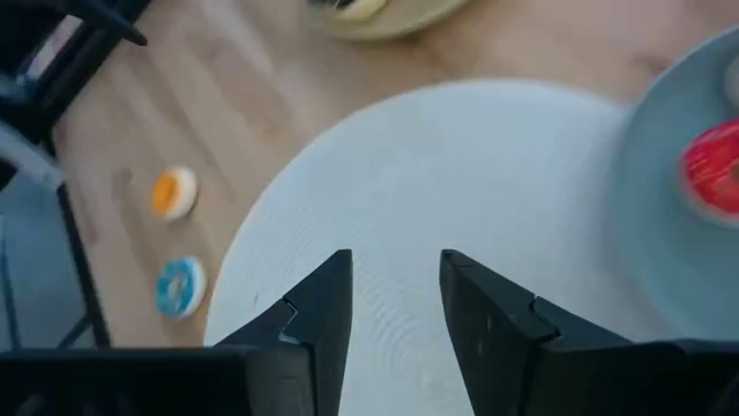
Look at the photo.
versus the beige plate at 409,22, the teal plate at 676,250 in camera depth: closer
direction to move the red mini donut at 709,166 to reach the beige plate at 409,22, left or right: left
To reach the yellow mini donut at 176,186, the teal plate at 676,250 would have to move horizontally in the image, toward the left.
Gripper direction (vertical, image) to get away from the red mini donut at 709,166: down.
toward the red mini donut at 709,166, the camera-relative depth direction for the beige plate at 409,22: closer
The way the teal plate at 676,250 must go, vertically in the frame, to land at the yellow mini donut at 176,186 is up.
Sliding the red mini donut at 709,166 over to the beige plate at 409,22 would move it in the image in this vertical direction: up.
